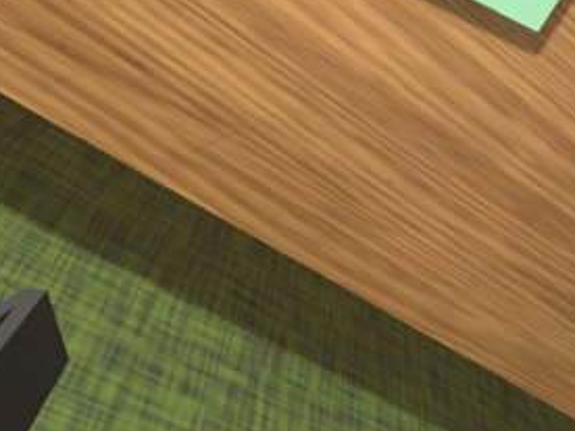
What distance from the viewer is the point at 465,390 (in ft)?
1.927

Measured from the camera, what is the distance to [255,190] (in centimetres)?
30.9

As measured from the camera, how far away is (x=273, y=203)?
0.312 metres

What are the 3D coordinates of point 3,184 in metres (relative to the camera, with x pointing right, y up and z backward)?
(-0.176, 0.021, -0.450)

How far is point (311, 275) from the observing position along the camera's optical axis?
57.0cm

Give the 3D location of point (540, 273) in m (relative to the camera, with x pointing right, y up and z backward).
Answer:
(0.129, -0.030, -0.321)

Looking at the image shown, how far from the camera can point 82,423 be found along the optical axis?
372mm

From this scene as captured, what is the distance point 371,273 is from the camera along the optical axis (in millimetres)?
332

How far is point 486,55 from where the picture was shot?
0.257 meters

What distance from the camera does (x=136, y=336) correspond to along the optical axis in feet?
1.405

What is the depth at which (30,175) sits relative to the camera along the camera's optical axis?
0.467 meters
